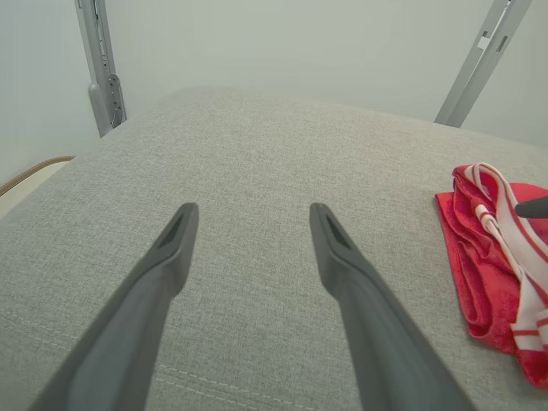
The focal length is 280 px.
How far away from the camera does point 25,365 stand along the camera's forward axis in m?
0.17

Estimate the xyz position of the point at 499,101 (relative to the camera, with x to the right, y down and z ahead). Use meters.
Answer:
(0.575, -0.265, 0.741)

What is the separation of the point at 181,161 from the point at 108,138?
0.13 metres

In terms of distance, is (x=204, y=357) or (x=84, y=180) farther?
(x=84, y=180)

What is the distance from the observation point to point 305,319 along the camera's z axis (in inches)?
7.77

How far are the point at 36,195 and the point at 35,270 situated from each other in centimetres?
9.9

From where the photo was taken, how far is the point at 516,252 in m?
0.22

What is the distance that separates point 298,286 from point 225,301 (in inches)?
2.15

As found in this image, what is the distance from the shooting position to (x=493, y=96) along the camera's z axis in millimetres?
735

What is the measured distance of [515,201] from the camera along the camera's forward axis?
0.763ft

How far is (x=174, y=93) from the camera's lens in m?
0.47

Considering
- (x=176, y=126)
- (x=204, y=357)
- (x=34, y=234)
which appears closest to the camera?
(x=204, y=357)

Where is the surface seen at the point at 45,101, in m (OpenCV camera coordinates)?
(-0.508, -0.232, 0.554)

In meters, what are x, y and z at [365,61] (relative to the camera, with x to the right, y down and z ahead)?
(0.233, -0.368, 0.720)

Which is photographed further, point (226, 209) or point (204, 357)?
point (226, 209)

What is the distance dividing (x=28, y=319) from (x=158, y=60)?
0.81m

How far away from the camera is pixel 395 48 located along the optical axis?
0.69 meters

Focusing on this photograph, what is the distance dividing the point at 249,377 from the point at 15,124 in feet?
2.11

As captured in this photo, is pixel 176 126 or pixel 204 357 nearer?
pixel 204 357

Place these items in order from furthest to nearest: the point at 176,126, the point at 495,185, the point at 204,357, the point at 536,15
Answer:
the point at 536,15, the point at 176,126, the point at 495,185, the point at 204,357

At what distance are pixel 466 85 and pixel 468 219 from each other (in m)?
0.65

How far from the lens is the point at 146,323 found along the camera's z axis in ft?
0.21

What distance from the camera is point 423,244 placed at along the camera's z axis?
252 millimetres
